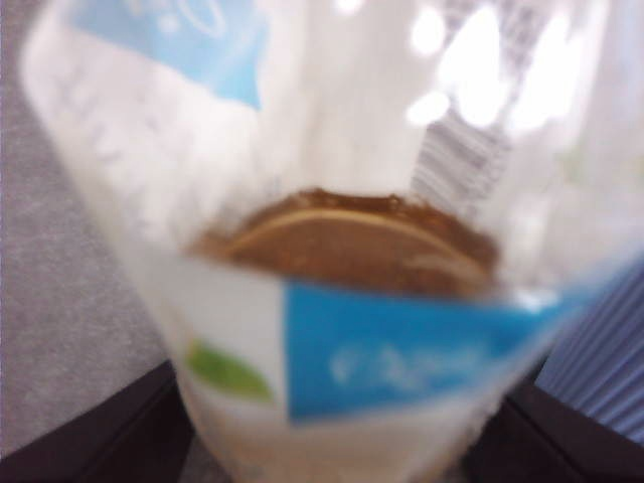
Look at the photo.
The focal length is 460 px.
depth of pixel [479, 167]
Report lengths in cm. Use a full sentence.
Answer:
The distance from the camera to pixel [479, 167] is 25.1 centimeters.
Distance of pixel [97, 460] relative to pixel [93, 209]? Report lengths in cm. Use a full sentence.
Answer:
The distance of pixel [93, 209] from pixel [97, 460] is about 20.4 centimeters.
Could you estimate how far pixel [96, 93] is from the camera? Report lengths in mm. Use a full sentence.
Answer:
Along the camera's viewing axis, pixel [96, 93] is 250 millimeters out.
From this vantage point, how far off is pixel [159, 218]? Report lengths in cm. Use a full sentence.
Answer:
From the lens, pixel [159, 218] is about 21.8 centimeters away.
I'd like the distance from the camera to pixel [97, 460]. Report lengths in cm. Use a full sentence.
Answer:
Pixel [97, 460] lies at roughly 7.5 centimeters from the camera.
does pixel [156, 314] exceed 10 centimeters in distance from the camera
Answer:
Yes
